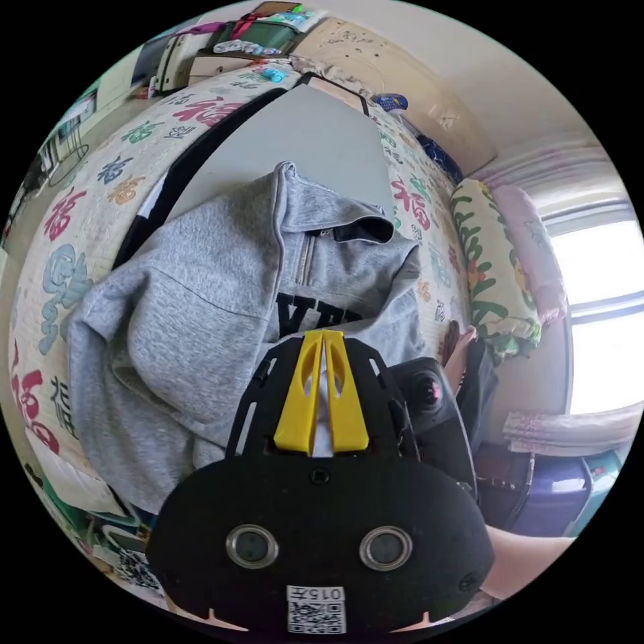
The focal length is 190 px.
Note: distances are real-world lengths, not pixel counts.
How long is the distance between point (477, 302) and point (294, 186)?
1012mm

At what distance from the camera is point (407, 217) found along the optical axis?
591 millimetres

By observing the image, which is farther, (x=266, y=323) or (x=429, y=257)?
(x=429, y=257)

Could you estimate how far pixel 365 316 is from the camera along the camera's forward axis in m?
0.392

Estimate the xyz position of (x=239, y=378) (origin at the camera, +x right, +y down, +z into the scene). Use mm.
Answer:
(-103, 62, 214)

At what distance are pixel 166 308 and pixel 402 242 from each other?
1.632 ft

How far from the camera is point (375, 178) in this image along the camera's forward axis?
1.743 ft

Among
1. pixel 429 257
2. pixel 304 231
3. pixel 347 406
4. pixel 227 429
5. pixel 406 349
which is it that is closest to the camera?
pixel 347 406

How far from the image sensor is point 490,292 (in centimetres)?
71.6

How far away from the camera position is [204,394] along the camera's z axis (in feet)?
0.596

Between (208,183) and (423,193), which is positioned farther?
(423,193)

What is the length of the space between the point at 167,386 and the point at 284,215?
0.301 m

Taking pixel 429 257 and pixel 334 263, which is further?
pixel 429 257

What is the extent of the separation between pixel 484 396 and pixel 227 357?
805 millimetres

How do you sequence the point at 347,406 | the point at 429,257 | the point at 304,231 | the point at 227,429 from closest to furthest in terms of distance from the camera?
the point at 347,406
the point at 227,429
the point at 304,231
the point at 429,257

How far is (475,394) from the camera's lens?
489 mm

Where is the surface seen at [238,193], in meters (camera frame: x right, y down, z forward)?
(-0.152, -0.240, 0.265)

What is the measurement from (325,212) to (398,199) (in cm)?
46.5

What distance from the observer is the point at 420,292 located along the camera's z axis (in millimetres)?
547

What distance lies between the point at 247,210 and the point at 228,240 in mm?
69

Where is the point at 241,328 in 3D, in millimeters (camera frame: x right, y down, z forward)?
(-114, 1, 247)

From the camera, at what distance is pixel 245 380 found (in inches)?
8.31

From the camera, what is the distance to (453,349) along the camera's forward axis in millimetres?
593
